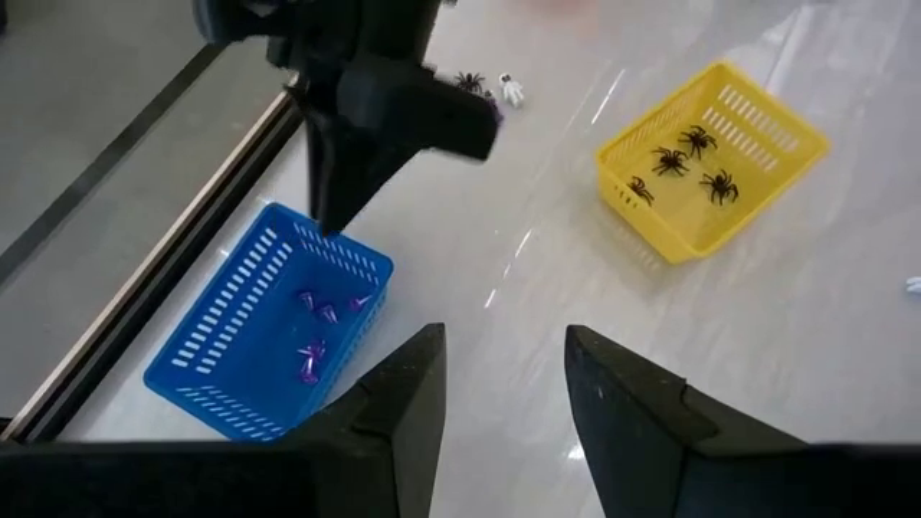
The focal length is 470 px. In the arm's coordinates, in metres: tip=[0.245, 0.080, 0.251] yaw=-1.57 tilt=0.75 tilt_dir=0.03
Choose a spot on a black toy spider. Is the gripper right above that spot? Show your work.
Black toy spider: pixel (698, 138)
Going straight down, the gripper lands at: (489, 424)
Error right in the picture ≈ 0.192 m
Error up in the picture ≈ 0.241 m
Picture right, in the arm's axes = (cos(yaw), sin(yaw)) = (cos(-1.57), sin(-1.57)) = (0.001, -1.000)
Picture up, in the arm's axes = (-sin(yaw), cos(yaw)) = (1.000, 0.001)
Move = error right × picture right + error up × picture up = 0.192 × (0.001, -1.000) + 0.241 × (1.000, 0.001) = (0.241, -0.192) m
New position = tip + move = (0.245, 0.080) + (0.241, -0.192) = (0.486, -0.112) m
Distance to move = √(0.241² + (-0.192)²) = 0.308 m
Lined up (within 0.02 m)? 0.308 ≥ 0.02, so no
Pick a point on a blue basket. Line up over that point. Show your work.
Blue basket: pixel (225, 367)
Going straight down, the gripper lands at: (489, 424)
Error right in the picture ≈ -0.204 m
Error up in the picture ≈ 0.040 m
Picture right, in the arm's axes = (cos(yaw), sin(yaw)) = (cos(-1.57), sin(-1.57)) = (0.001, -1.000)
Picture up, in the arm's axes = (-sin(yaw), cos(yaw)) = (1.000, 0.001)
Move = error right × picture right + error up × picture up = -0.204 × (0.001, -1.000) + 0.040 × (1.000, 0.001) = (0.040, 0.204) m
New position = tip + move = (0.245, 0.080) + (0.040, 0.204) = (0.285, 0.284) m
Distance to move = √(0.040² + 0.204²) = 0.208 m
Lined up already (within 0.02 m)? 0.208 ≥ 0.02, so no
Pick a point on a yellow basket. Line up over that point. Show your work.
Yellow basket: pixel (772, 146)
Going straight down, the gripper lands at: (489, 424)
Error right in the picture ≈ 0.239 m
Error up in the picture ≈ 0.216 m
Picture right, in the arm's axes = (cos(yaw), sin(yaw)) = (cos(-1.57), sin(-1.57)) = (0.001, -1.000)
Picture up, in the arm's axes = (-sin(yaw), cos(yaw)) = (1.000, 0.001)
Move = error right × picture right + error up × picture up = 0.239 × (0.001, -1.000) + 0.216 × (1.000, 0.001) = (0.216, -0.239) m
New position = tip + move = (0.245, 0.080) + (0.216, -0.239) = (0.461, -0.159) m
Distance to move = √(0.216² + (-0.239)²) = 0.322 m
Lined up already (within 0.02 m)? 0.322 ≥ 0.02, so no
